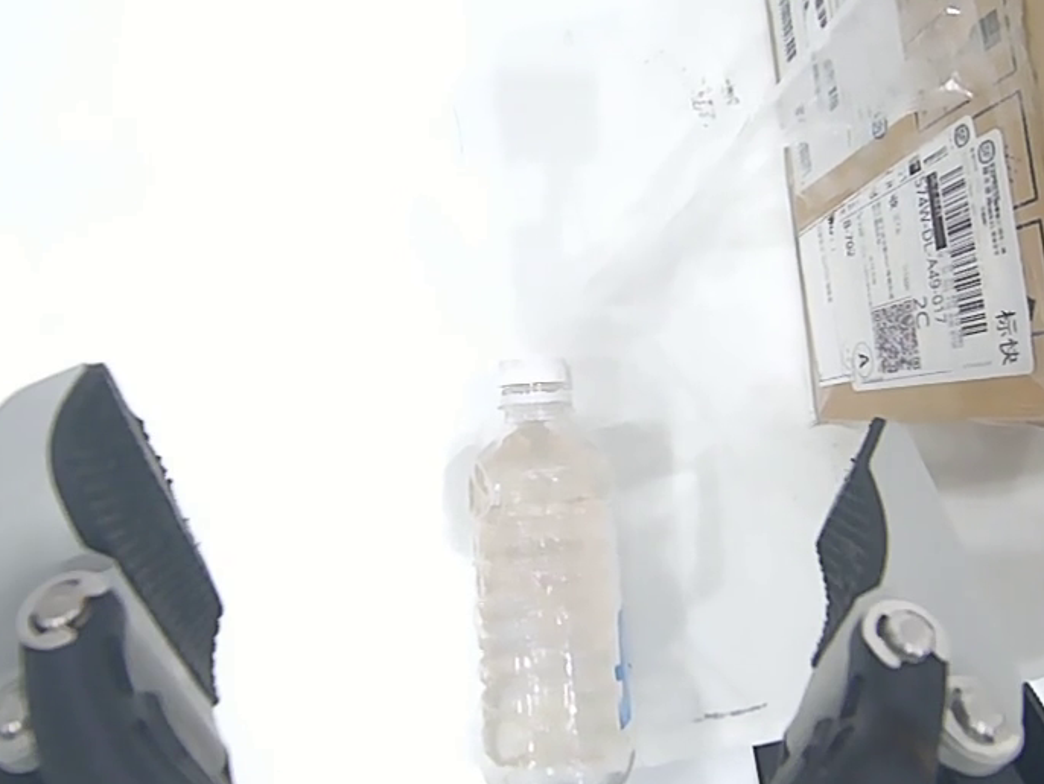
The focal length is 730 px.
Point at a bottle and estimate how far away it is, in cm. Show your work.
Position in the image: (544, 519)
Opposite edges: (477, 588), (616, 576)
Size in pixels = √((616 − 477)² + (588 − 576)²) = 140 px
Physical size ≈ 5.8 cm
Distance from the camera = focal length × physical size / size in pixels = 730 × 5.8 / 140 = 30.2 cm
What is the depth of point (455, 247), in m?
0.348
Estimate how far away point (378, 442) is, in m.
0.344
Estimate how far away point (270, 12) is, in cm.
34.6
